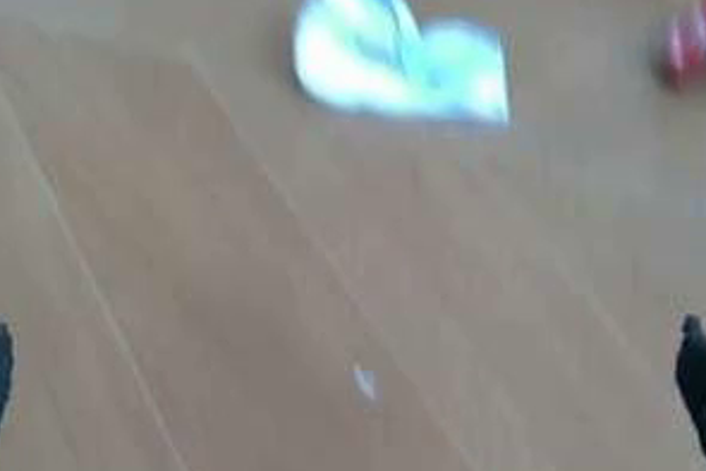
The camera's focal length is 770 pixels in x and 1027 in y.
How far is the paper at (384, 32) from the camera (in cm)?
58.6
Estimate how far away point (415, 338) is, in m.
0.472
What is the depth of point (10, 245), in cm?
48.4
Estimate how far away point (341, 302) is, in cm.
48.3
